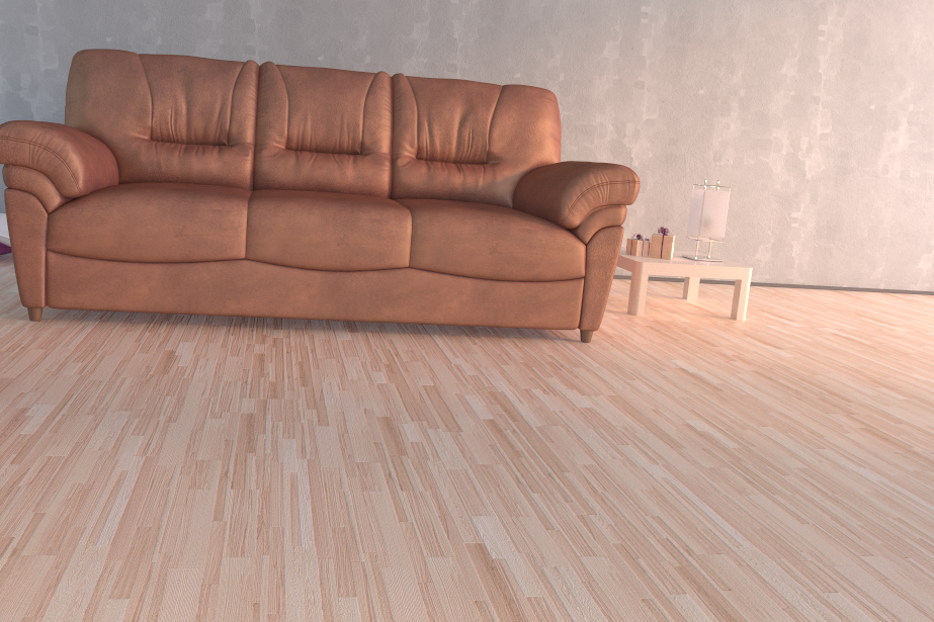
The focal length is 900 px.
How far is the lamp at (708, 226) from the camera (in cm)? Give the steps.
Endpoints: (717, 180), (707, 261)
Actual span: about 37.8 cm
Span in the image = sqrt((717 - 707)^2 + (261 - 180)^2) = 82 px
Depth = focal length * actual span / span in the image = 900 * 37.8 / 82 = 414.9 cm
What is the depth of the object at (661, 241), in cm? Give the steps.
Endpoints: (662, 226), (662, 258)
Actual span: about 14.7 cm
Span in the image = 258 - 226 = 32 px
Depth = focal length * actual span / span in the image = 900 * 14.7 / 32 = 413.4 cm
